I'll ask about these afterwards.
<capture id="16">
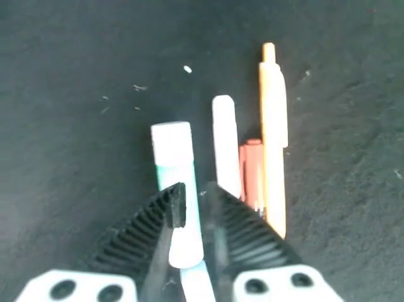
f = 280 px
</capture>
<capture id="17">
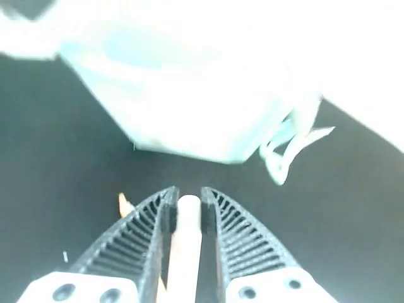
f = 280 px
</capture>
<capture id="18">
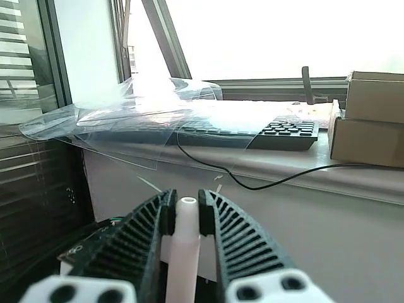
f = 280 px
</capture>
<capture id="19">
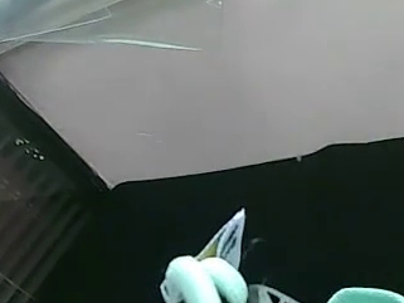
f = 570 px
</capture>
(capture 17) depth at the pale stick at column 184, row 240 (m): 0.133
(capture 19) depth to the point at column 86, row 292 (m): 0.715
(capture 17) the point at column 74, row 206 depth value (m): 0.292
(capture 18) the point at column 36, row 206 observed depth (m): 0.635
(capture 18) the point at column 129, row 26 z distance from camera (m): 0.717
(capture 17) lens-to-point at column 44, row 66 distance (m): 0.359
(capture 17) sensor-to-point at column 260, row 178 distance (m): 0.351
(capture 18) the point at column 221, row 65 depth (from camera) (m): 0.883
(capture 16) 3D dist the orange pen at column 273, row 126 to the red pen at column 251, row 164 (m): 0.026
